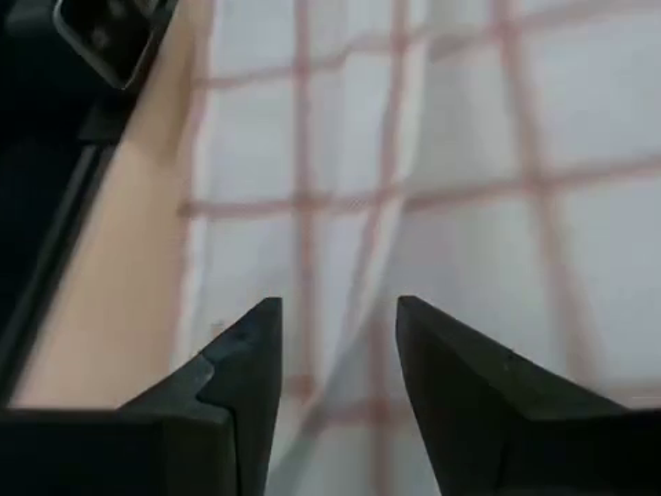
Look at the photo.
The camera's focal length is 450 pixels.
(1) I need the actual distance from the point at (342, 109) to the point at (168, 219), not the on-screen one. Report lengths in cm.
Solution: The estimated distance from the point at (168, 219) to the point at (342, 109) is 8.3 cm.
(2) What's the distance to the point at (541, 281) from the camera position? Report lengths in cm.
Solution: The range from the camera to the point at (541, 281) is 13.7 cm.
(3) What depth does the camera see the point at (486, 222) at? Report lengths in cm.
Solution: The point at (486, 222) lies at roughly 14.7 cm from the camera.
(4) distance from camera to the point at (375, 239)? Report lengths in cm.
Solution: Relative to the camera, the point at (375, 239) sits at a depth of 15.4 cm.
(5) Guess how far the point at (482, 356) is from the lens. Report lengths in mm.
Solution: In this image, the depth of the point at (482, 356) is roughly 76 mm.
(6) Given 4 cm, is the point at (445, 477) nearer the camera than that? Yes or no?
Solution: No.
